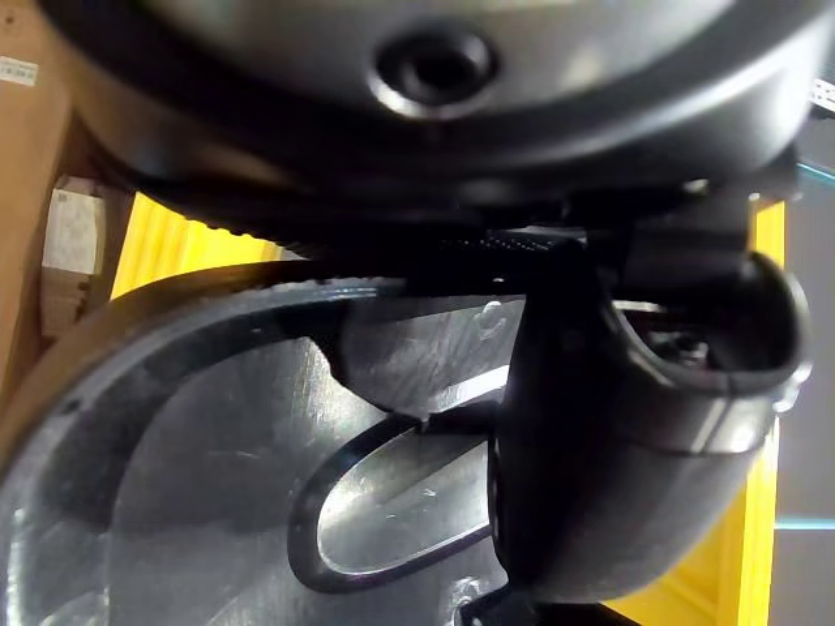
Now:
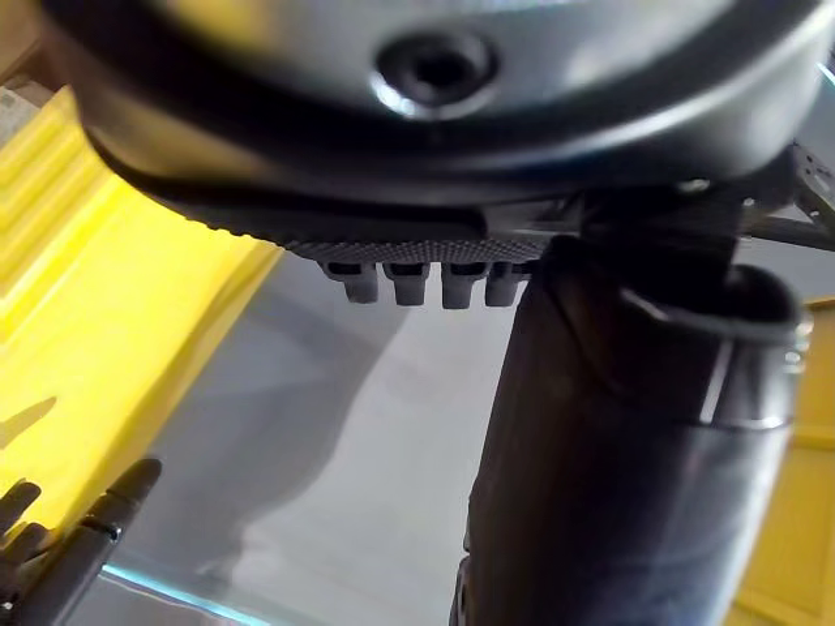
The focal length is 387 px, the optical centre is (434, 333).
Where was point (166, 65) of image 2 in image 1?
on the gripper
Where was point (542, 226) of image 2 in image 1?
on the gripper
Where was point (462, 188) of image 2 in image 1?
on the gripper
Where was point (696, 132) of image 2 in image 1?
on the gripper
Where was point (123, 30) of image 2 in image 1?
on the gripper
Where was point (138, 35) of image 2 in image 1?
on the gripper
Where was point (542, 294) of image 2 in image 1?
on the gripper
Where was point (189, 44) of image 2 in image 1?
on the gripper
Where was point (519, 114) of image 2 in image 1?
on the gripper
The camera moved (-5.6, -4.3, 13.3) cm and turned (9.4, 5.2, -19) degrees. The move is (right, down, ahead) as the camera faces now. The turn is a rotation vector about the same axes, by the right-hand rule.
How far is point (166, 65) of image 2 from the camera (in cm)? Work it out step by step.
Match in image 1: it moves with the camera, so can't triangulate
Estimated depth ≈ 4.7 cm
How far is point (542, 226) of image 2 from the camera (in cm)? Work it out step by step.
Match in image 1: it moves with the camera, so can't triangulate
Estimated depth ≈ 6.2 cm
